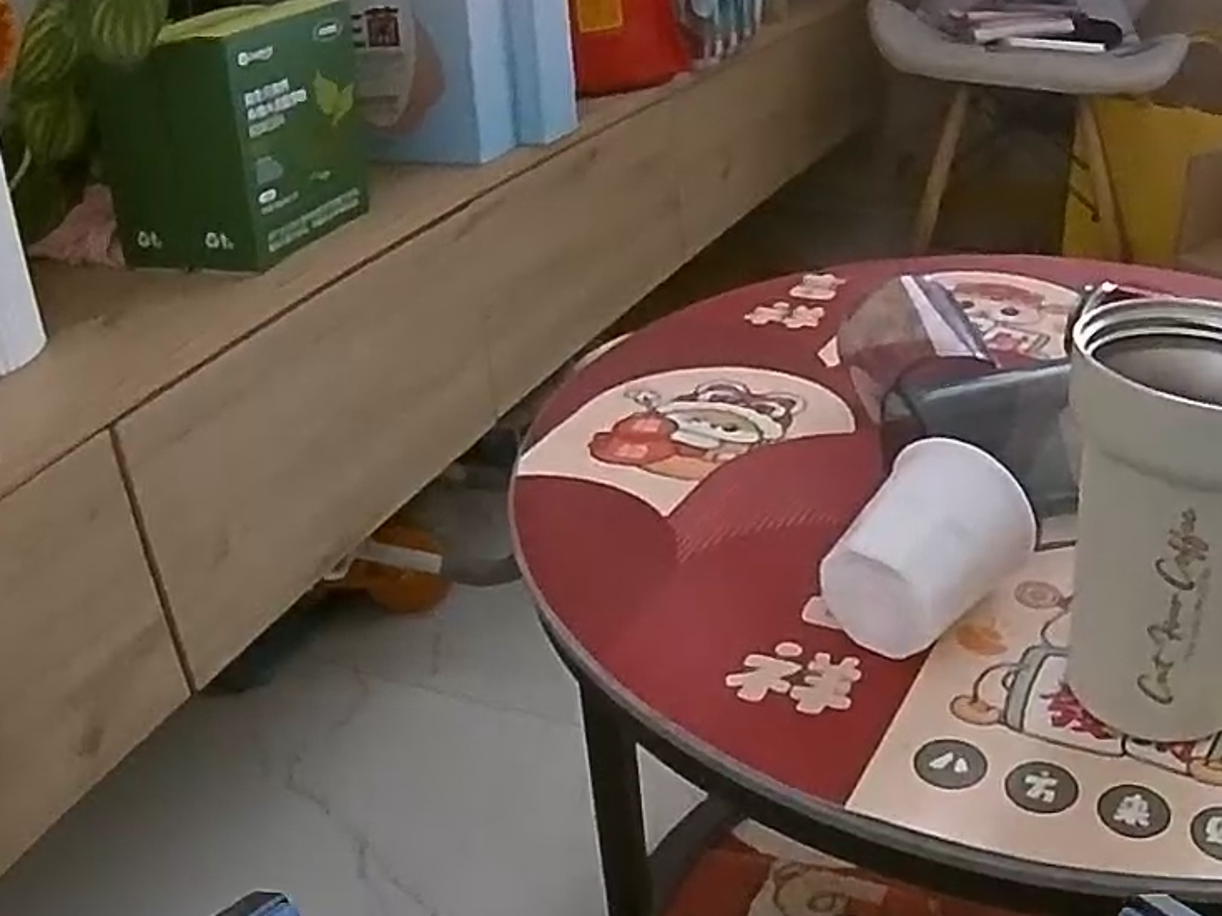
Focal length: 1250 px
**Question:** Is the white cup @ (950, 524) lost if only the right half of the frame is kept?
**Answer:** No

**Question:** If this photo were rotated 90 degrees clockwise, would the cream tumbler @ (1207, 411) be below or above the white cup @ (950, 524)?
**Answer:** Below

